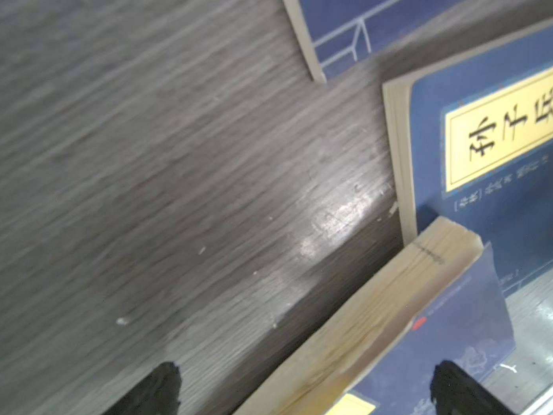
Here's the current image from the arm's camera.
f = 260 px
(1) If we cropped this photo down to only its left half, would the navy book located at [531, 127] still be in it?
Solution: no
(2) Is the strip of image to the left of the navy book located at [531, 127] narrower than the strip to its right?
Solution: no
